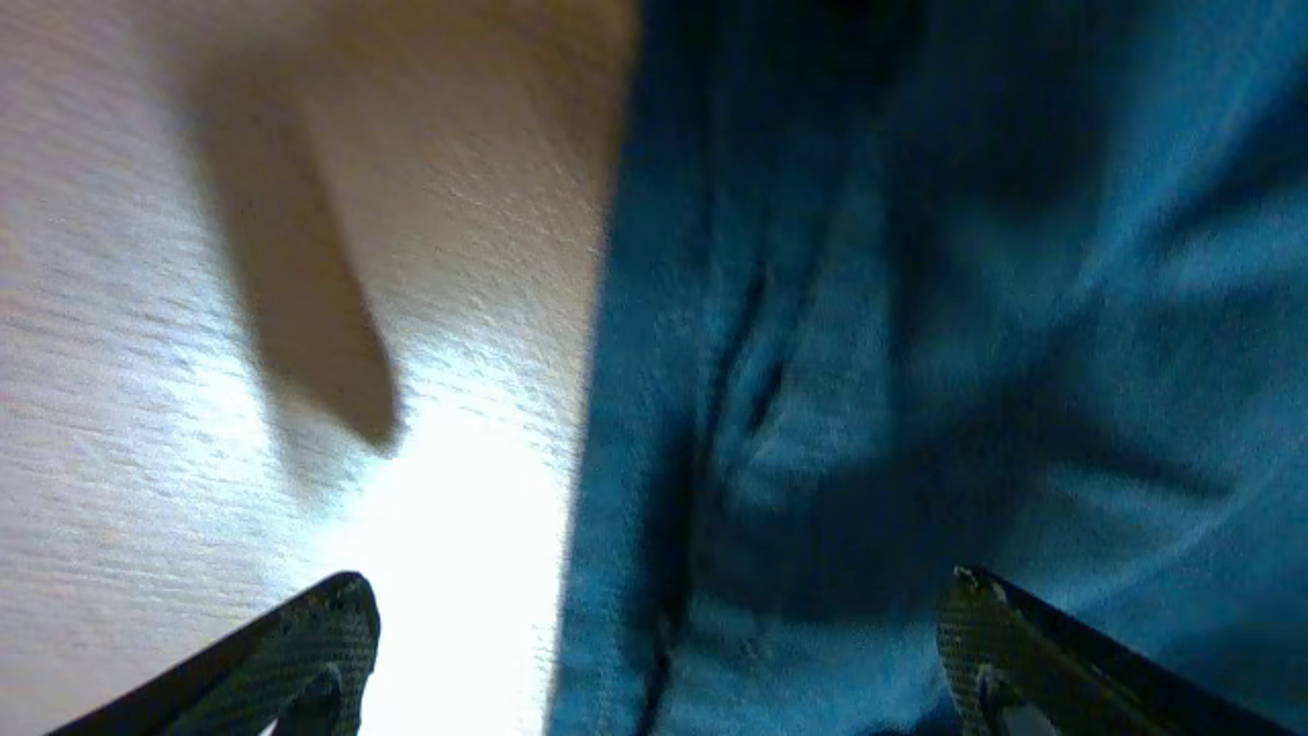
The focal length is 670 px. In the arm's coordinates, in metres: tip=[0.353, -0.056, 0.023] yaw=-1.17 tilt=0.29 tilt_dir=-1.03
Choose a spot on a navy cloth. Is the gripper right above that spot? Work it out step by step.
Navy cloth: at (951, 348)
Spot straight below the gripper: (603, 476)
Offset right in the image ≈ 0.070 m
Offset up in the image ≈ 0.021 m
Image right, in the arm's axes = (cos(yaw), sin(yaw)) = (cos(-1.17), sin(-1.17)) = (0.390, -0.921)
Image up, in the arm's axes = (-sin(yaw), cos(yaw)) = (0.921, 0.390)
Move = offset right × image right + offset up × image up = 0.070 × (0.390, -0.921) + 0.021 × (0.921, 0.390) = (0.047, -0.056) m
Target = tip + move = (0.353, -0.056) + (0.047, -0.056) = (0.400, -0.112) m
Distance to move = √(0.047² + (-0.056)²) = 0.073 m
Lined up (within 0.02 m)? 0.073 ≥ 0.02, so no
